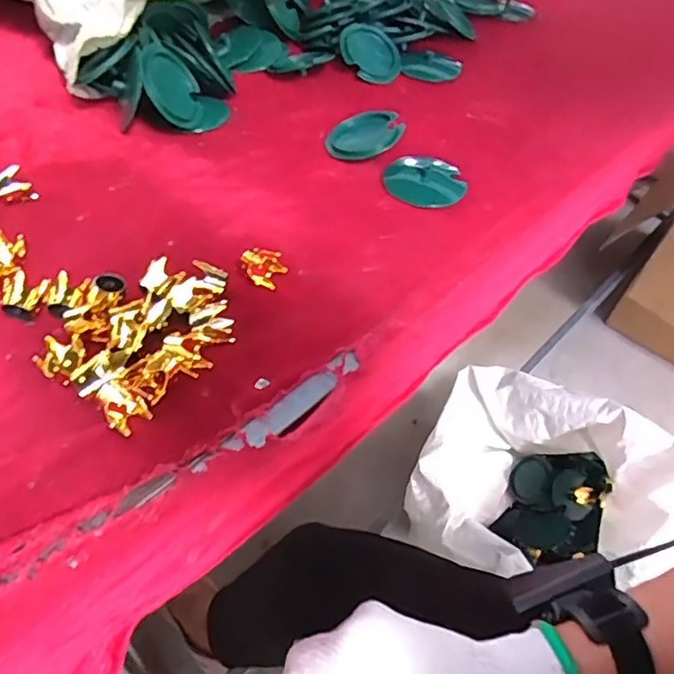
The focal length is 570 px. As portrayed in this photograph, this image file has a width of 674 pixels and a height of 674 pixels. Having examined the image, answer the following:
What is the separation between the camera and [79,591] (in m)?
0.292

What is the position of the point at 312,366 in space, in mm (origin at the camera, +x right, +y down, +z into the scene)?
(-17, 20, 390)

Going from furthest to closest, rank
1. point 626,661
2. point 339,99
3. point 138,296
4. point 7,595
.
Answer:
point 339,99
point 138,296
point 626,661
point 7,595

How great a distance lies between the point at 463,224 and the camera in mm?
499

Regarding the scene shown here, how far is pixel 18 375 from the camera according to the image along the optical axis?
37.2 centimetres

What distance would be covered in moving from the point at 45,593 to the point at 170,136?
422 mm

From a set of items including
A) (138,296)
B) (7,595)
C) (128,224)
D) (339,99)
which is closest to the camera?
(7,595)

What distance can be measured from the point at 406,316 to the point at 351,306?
43 millimetres

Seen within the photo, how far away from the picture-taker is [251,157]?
1.791 feet

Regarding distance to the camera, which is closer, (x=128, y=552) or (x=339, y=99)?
(x=128, y=552)

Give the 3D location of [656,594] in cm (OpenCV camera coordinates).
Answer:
(18.8, 15.1, 33.8)

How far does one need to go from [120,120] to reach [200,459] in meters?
0.389

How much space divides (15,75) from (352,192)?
0.389m

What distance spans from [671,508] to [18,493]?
2.129 feet

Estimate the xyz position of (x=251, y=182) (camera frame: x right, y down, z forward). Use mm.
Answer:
(-77, -140, 518)

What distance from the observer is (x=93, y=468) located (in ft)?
1.093

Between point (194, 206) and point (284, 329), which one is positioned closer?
point (284, 329)

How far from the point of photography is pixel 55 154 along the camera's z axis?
1.718 ft

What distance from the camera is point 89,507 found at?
31.3 cm

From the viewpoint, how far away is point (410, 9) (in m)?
0.741

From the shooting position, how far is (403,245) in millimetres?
475

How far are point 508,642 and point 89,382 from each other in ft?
0.946

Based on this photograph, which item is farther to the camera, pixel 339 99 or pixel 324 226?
pixel 339 99
